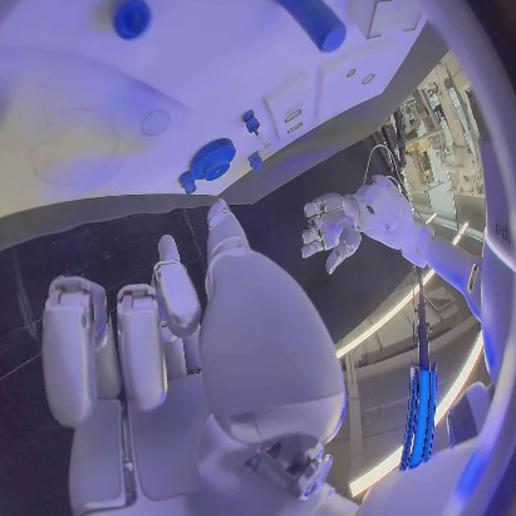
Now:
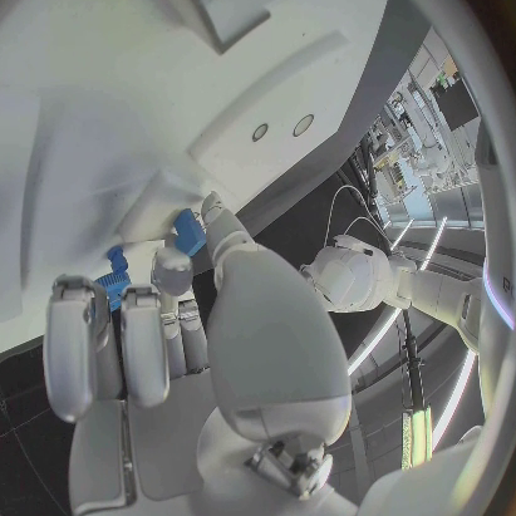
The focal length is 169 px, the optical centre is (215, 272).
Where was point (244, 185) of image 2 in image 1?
[325, 106]
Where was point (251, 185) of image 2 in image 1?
[328, 108]
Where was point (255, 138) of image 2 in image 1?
[346, 76]
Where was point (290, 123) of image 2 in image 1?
[362, 75]
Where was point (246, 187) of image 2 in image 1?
[325, 109]
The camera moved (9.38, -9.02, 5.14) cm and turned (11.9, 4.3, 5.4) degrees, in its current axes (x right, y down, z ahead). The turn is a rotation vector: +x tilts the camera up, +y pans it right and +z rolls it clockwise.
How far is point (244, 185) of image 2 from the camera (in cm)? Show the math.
Same point in image 1: (325, 106)
Lens distortion: too large to triangulate
Estimated depth ≈ 15.4 cm
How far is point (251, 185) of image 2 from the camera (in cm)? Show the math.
Same point in image 1: (328, 108)
Lens distortion: too large to triangulate
Estimated depth ≈ 16.4 cm
